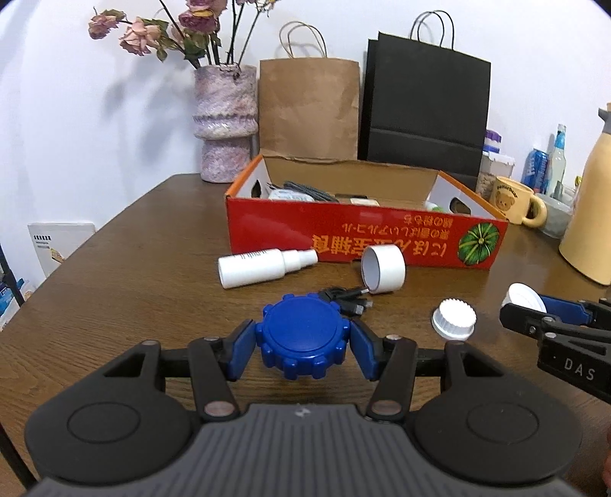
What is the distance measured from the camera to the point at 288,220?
0.930 feet

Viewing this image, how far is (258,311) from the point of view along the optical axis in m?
0.24

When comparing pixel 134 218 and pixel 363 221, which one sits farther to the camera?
pixel 134 218

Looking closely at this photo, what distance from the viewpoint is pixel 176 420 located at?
0.168 feet

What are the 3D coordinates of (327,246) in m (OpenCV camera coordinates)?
(0.024, -0.009, 0.299)

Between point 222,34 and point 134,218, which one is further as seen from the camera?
point 222,34

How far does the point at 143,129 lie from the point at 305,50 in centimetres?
44.4

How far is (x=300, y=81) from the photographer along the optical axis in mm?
500

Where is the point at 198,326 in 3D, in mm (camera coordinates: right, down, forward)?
(-87, 59, 218)

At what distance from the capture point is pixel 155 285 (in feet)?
0.85

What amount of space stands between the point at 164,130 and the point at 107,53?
312mm

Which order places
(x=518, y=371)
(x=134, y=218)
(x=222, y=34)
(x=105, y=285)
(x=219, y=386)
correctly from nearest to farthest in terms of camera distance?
(x=219, y=386) → (x=518, y=371) → (x=105, y=285) → (x=134, y=218) → (x=222, y=34)

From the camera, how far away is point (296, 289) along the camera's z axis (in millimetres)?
269

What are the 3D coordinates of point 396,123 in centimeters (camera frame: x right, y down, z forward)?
(17.7, -25.2, 48.4)

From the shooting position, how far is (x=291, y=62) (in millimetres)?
486

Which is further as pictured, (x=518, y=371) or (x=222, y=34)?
(x=222, y=34)

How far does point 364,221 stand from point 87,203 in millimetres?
859

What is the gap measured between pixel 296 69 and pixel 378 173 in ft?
0.90

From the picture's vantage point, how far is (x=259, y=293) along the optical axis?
0.853 ft

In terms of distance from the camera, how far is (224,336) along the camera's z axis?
0.696 feet

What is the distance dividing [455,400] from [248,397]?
143 millimetres

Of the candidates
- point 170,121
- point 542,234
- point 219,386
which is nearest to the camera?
point 219,386

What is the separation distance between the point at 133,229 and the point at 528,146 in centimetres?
94.9
